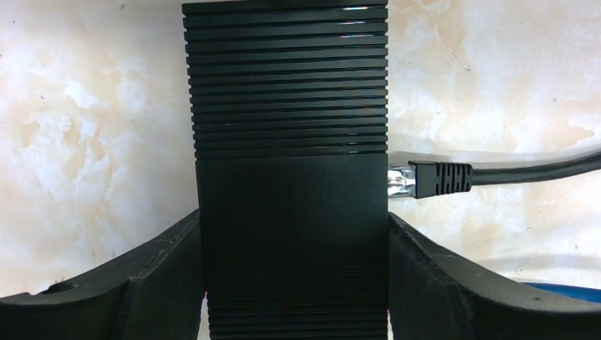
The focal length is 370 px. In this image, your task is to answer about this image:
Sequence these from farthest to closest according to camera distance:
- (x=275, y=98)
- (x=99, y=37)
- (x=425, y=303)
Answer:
1. (x=99, y=37)
2. (x=275, y=98)
3. (x=425, y=303)

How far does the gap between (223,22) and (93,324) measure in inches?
3.62

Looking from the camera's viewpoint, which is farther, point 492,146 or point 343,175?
point 492,146

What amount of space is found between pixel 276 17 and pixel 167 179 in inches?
3.10

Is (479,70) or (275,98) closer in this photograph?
(275,98)

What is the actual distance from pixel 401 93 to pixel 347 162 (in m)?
0.044

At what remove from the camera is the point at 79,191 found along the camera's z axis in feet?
0.499

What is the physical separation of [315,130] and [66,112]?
0.104m

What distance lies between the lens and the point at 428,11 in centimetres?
14.2

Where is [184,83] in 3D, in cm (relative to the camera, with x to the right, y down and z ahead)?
(-4.7, -3.4, 14.6)

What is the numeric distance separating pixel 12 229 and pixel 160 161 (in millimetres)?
73

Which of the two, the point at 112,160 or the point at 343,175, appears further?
the point at 112,160

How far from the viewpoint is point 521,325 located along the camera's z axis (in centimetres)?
5.7

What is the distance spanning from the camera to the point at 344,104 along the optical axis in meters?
0.120

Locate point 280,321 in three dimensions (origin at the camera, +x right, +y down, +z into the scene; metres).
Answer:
(-0.007, 0.054, 0.130)

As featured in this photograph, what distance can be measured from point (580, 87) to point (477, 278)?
11.0 cm

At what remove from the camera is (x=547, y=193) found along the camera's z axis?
5.98 inches

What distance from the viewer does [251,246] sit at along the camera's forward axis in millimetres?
127

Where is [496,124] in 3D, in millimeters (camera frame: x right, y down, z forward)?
(78, -18, 148)

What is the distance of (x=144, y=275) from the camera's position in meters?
0.083

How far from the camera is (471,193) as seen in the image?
0.498 ft

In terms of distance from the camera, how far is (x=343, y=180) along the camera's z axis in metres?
0.124

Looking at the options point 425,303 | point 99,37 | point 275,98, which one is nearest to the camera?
point 425,303
